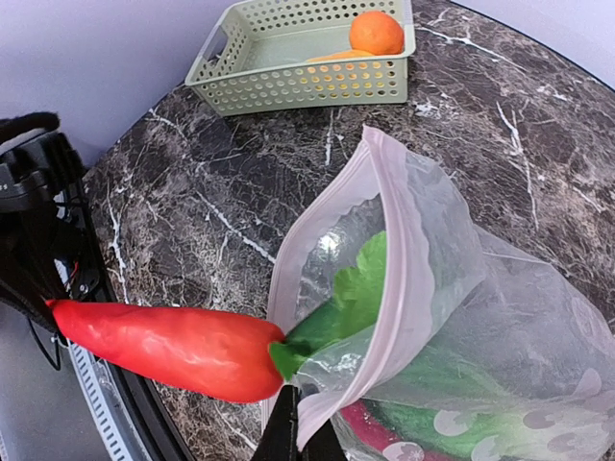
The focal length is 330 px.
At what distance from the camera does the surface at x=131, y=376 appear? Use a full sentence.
In this image, the depth of the surface at x=131, y=376 is roughly 0.34 metres.
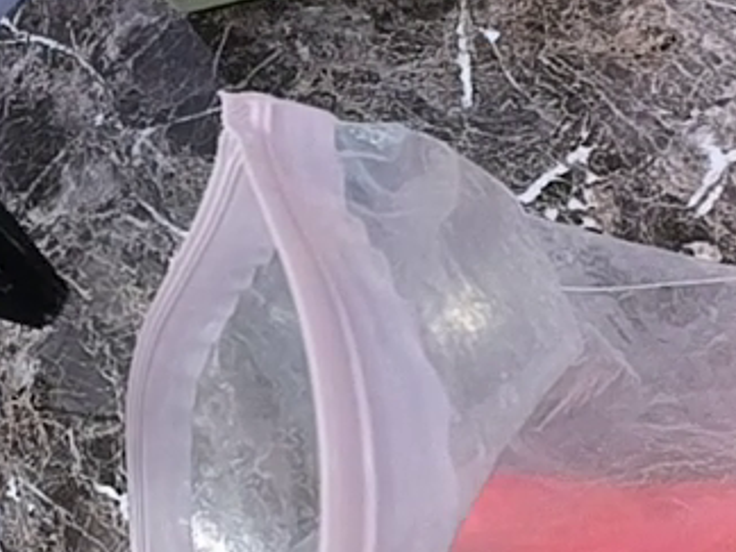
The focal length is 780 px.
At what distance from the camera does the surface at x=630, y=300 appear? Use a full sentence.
In this image, the depth of the surface at x=630, y=300 is roughly 0.28 metres.
